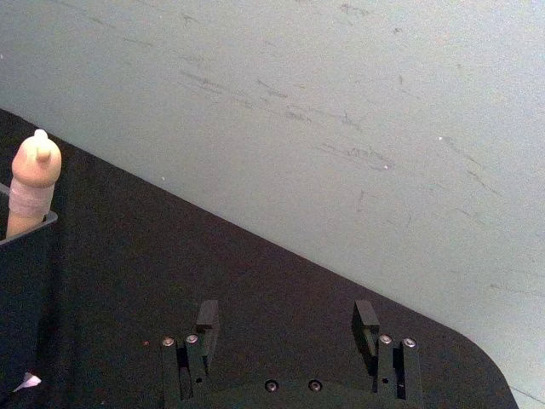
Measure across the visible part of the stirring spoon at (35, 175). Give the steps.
True size ~ 4.6 cm
Edge pixels: (31, 229), (39, 129)
Size in the image = sqrt((39 - 31)**2 + (229 - 129)**2) = 100 px
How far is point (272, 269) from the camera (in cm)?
39.6
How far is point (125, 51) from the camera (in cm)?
42.0
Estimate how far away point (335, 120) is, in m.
0.379
